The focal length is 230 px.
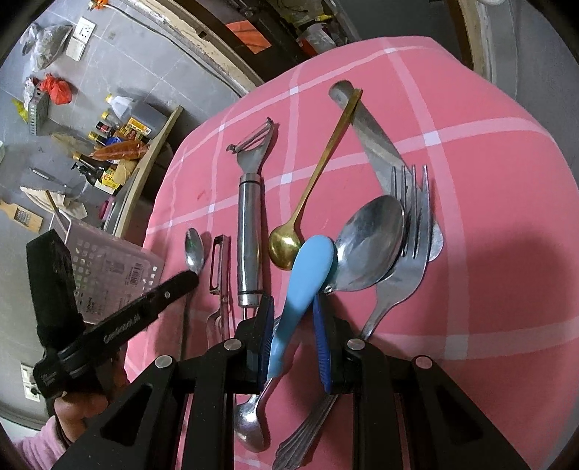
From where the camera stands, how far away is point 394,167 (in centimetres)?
11.1

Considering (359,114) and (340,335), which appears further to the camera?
(359,114)

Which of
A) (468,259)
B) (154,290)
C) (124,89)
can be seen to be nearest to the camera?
(468,259)

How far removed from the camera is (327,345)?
0.253 ft

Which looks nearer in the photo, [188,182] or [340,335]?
[340,335]

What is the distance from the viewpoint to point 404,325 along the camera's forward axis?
81 mm

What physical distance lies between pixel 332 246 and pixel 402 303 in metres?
0.04

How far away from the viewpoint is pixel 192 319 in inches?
7.26

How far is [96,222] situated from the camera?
752 millimetres

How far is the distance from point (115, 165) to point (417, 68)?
94.9 centimetres

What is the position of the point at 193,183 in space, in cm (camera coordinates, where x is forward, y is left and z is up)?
(26.0, 11.8, 6.4)

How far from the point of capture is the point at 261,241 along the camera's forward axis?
157 mm

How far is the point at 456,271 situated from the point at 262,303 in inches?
3.56

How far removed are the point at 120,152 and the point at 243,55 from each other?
0.50 m

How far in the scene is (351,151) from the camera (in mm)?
133

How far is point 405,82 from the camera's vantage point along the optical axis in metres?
0.12

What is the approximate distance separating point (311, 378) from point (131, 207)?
1.902 ft

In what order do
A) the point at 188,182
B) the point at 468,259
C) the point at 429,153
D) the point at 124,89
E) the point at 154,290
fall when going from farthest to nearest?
the point at 124,89, the point at 188,182, the point at 154,290, the point at 429,153, the point at 468,259

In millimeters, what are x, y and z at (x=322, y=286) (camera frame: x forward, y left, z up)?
(115, -17, -26)

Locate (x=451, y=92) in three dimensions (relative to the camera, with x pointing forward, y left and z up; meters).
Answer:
(0.094, -0.100, 0.090)

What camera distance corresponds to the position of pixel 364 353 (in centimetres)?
7.0

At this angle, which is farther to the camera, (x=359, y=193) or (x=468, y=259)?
(x=359, y=193)

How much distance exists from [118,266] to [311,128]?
0.25 m
